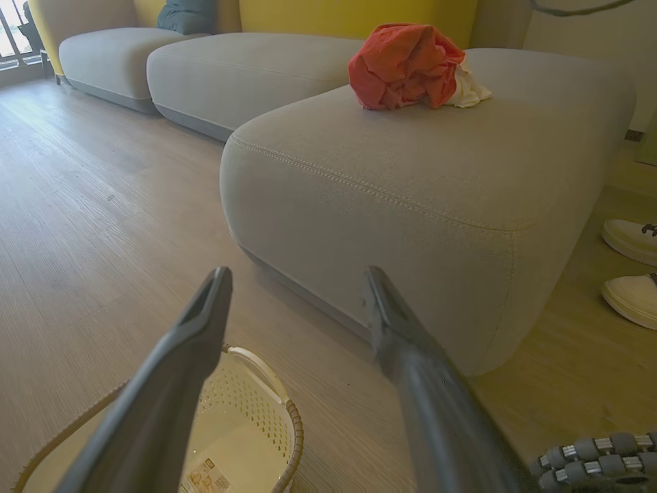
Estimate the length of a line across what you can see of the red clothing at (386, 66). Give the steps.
Physical size ≈ 16.2 cm
Edge pixels: (348, 66), (456, 66)
Apparent size = 456 − 348 = 108 px
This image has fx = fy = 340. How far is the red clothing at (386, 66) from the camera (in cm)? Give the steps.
Distance = focal length × physical size / apparent size = 340 × 16.2 / 108 = 51.0 cm
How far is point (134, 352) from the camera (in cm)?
64.2
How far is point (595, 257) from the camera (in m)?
0.817
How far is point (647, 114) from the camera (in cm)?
123.1
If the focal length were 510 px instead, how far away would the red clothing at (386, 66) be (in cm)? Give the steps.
Distance = focal length × physical size / apparent size = 510 × 16.2 / 108 = 76.5 cm
